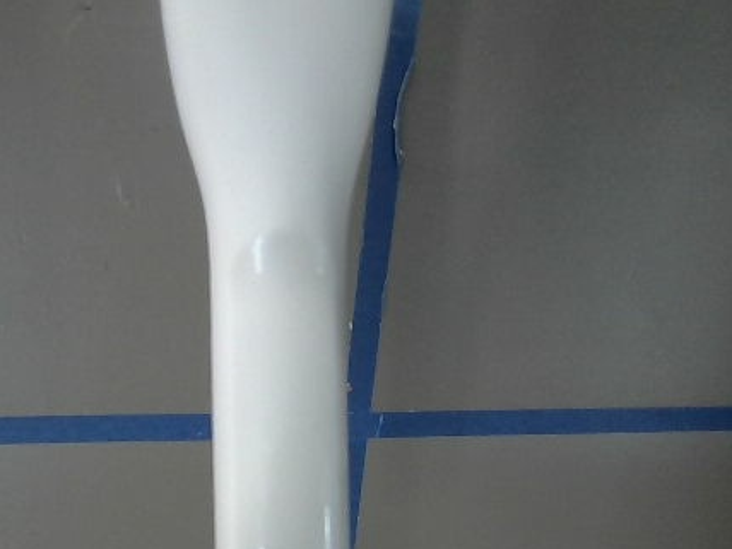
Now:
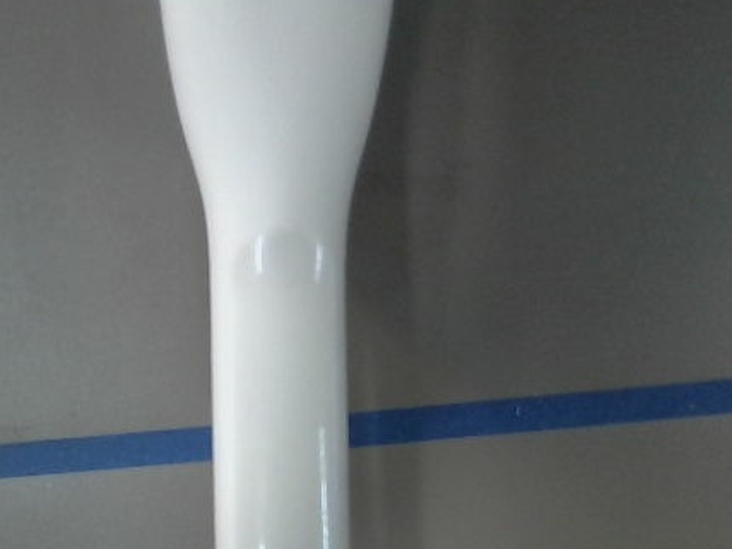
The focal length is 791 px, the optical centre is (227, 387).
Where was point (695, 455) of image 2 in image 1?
[0, 474]
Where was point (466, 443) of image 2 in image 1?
out of view
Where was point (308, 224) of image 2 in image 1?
moved
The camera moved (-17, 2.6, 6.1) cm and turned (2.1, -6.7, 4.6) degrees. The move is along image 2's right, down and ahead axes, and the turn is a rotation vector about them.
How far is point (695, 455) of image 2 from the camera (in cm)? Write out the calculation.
Same point in image 1: (0, 474)
Lens distortion: small
With the camera's turn undone = (0, 474) rotated by (-2.1, 6.7, -4.6) degrees = (105, 515)
Shift in x = 105 − 695 = -590 px
Pixels from centre = 105 − 227 = -122 px
Depth = (focal length × move right − pixels from centre × move ahead) / shift = (791 × (-17) − (-122) × 6.1) / (-590) = (-13447 − (-744.2)) / (-590) = -12702.8 / (-590) = 21.5 cm
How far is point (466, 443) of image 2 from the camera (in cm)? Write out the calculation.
Same point in image 1: out of view, so can't triangulate
Depth ≈ 21.1 cm
